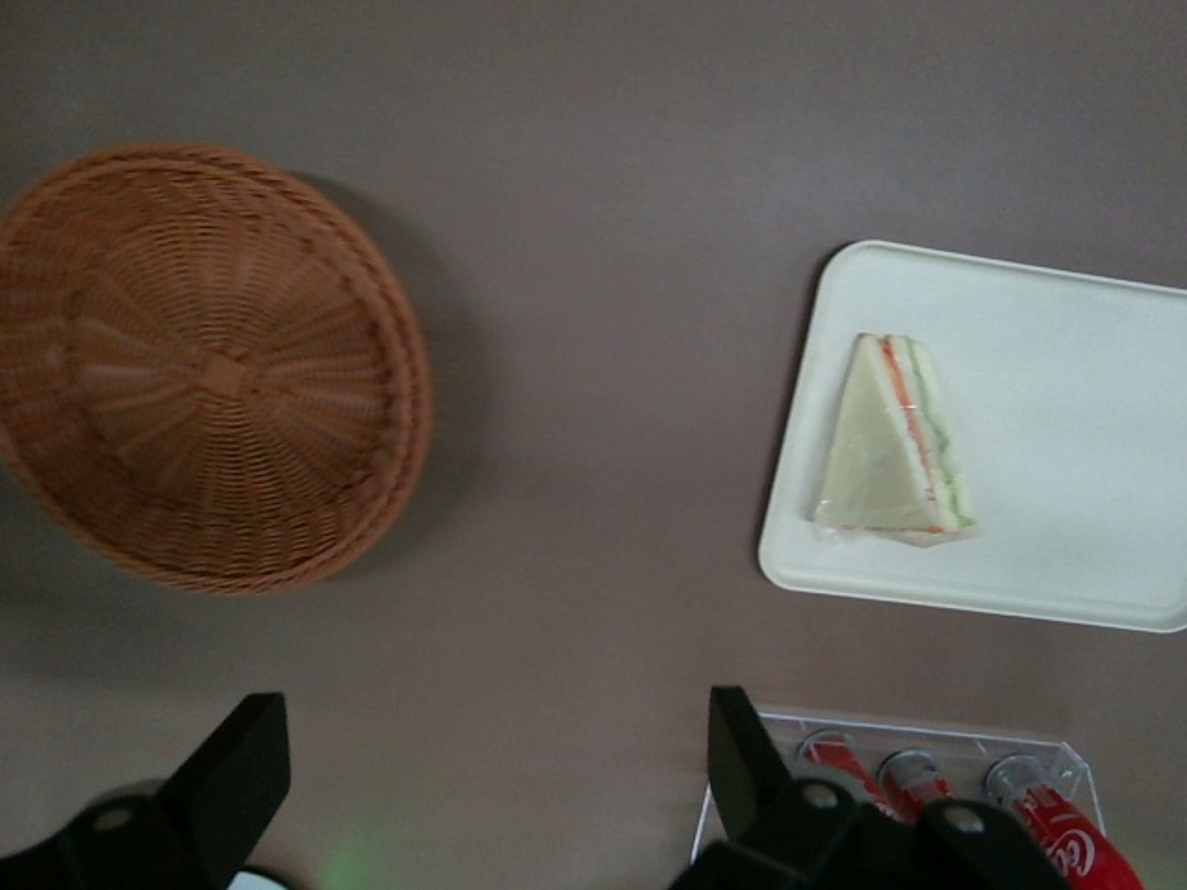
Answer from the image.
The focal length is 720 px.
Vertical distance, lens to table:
20 in
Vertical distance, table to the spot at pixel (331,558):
2 in
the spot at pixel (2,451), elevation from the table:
2 in
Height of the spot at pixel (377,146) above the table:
0 in
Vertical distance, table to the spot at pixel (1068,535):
0 in
